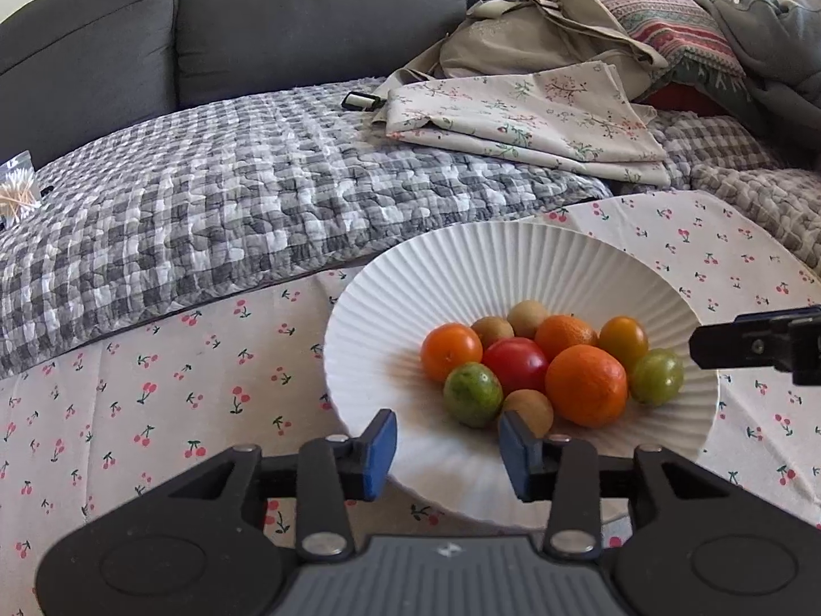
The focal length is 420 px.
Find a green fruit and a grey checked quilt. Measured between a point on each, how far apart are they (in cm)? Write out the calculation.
Green fruit: at (472, 394), depth ≈ 19.2 cm
Grey checked quilt: at (226, 211), depth ≈ 29.6 cm
Offset in the image plane ≈ 22.3 cm
Depth offset = 29.6 - 19.2 = 10.4 cm
Straight-line distance = √(offset in the image plane² + depth offset²) = √(22.3² + 10.4²) = 24.6 cm
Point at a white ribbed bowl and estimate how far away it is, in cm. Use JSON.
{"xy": [510, 274], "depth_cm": 28.3}
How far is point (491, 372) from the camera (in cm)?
20.1
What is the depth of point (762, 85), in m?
0.471
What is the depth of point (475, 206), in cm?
34.5
